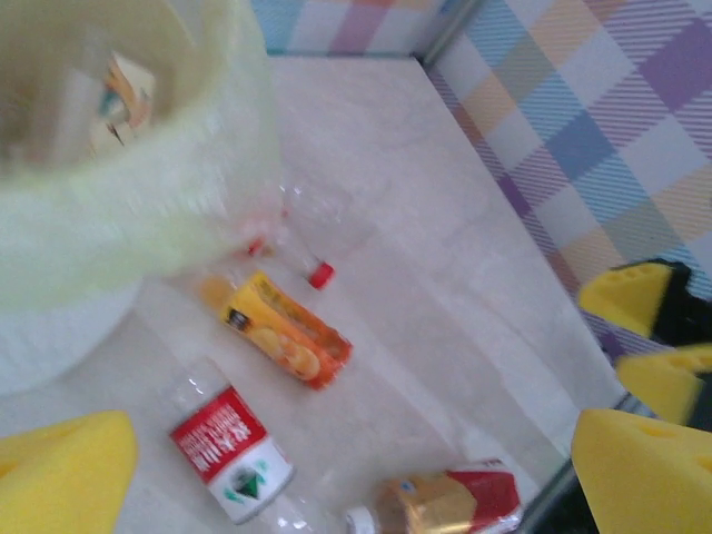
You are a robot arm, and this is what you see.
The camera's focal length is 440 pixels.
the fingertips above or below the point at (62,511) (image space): above
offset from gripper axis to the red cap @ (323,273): left by 2.8 centimeters, then down by 14.0 centimeters
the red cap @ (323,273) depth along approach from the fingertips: 35.5 centimeters
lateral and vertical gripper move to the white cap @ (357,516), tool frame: right by 0.7 centimeters, then down by 28.9 centimeters
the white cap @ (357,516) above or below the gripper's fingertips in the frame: below
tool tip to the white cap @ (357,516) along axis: 17.8 centimeters
